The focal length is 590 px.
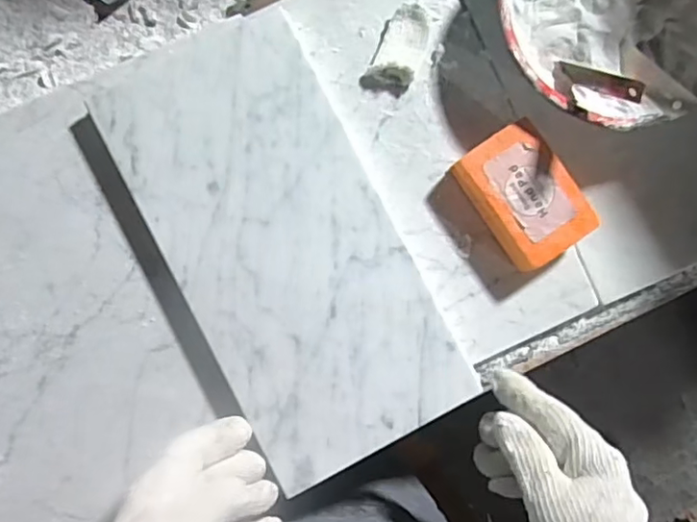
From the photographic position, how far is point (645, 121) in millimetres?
403

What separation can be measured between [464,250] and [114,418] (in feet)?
0.908

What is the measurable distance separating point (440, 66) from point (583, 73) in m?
0.098

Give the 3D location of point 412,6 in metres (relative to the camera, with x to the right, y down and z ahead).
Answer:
(0.047, -0.187, 0.437)

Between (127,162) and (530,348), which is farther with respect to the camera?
(530,348)

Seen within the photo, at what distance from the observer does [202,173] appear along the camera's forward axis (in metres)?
0.400

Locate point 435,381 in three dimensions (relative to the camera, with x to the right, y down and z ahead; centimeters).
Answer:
(6.0, 8.3, 40.4)

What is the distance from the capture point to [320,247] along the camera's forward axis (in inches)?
15.87

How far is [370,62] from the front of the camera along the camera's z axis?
17.34 inches

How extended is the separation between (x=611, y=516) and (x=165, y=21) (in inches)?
17.46

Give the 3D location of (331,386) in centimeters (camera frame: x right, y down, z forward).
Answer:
(-1.2, 8.6, 39.8)

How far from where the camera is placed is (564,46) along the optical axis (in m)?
0.416

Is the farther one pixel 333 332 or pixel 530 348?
pixel 530 348

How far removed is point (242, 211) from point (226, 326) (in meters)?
0.080

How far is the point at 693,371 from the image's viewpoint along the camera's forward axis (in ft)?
4.335

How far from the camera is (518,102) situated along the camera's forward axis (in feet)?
1.476

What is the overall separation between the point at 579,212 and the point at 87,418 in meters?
0.369

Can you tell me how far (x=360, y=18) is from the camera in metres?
0.443

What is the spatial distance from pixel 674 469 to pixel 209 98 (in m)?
1.324

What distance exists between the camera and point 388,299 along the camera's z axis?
0.407 m

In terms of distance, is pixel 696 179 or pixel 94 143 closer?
pixel 94 143
